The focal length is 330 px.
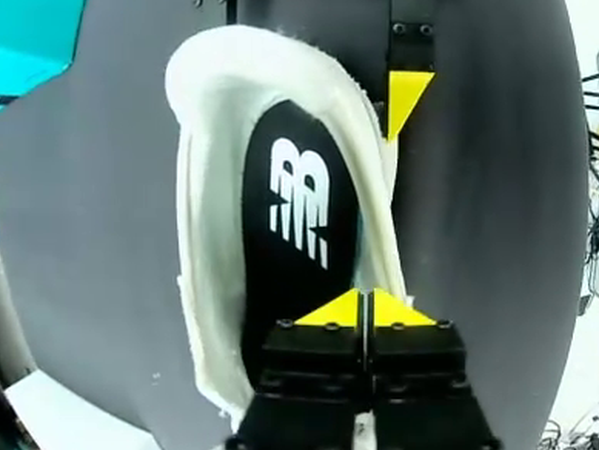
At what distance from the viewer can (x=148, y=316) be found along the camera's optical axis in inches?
9.87

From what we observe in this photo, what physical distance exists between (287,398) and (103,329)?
292 millimetres

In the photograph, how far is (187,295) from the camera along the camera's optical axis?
116mm

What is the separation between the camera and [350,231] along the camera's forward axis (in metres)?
0.146

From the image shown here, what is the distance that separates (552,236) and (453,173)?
0.081 m

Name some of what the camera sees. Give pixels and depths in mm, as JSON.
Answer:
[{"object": "shoe", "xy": [207, 278], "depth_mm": 128}, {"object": "black insole", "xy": [299, 201], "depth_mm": 149}]

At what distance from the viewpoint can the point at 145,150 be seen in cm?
21.8

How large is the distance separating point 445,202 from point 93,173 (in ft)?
0.900

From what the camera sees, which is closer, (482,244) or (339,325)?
(339,325)

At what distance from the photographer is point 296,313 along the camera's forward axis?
0.160 meters

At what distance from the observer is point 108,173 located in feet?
0.763

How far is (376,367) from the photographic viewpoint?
7.8cm

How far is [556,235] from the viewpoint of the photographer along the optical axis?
15.8 cm

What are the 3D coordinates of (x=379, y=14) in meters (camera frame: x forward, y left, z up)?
(0.159, -0.044, 0.124)

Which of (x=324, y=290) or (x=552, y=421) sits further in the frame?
(x=552, y=421)

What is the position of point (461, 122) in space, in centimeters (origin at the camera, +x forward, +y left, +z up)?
(16.1, -9.1, 5.7)

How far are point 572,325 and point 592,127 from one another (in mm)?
821

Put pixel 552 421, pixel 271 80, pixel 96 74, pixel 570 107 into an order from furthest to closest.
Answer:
pixel 552 421
pixel 96 74
pixel 570 107
pixel 271 80
